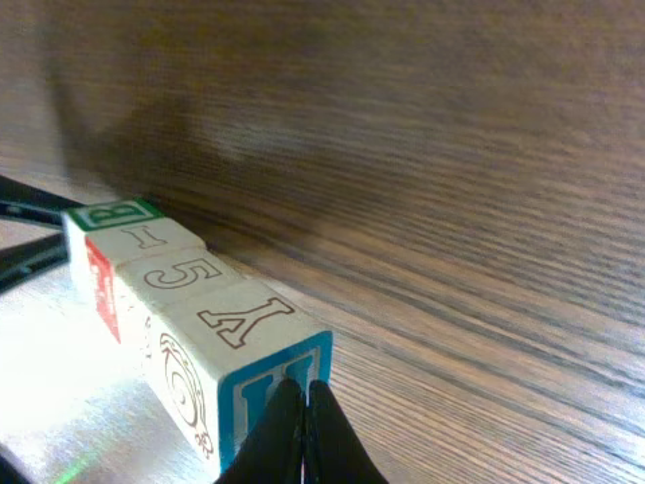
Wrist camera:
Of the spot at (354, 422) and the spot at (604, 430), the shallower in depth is the spot at (604, 430).
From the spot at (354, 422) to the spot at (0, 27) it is 0.238 m.
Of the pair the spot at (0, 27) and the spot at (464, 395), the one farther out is the spot at (0, 27).
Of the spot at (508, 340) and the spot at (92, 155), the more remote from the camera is the spot at (92, 155).
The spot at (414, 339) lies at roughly 0.135 m from the camera.
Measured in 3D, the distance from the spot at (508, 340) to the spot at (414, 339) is 0.027 m.
